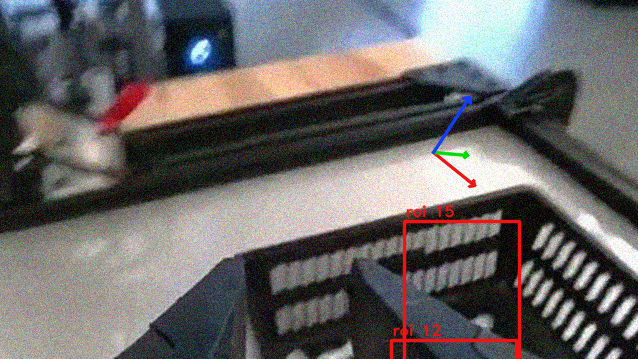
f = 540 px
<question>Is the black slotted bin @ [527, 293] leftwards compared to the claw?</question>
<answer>No.</answer>
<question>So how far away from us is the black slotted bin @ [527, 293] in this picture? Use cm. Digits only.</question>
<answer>26.3</answer>
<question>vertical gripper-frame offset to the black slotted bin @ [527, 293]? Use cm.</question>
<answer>8.1 down</answer>
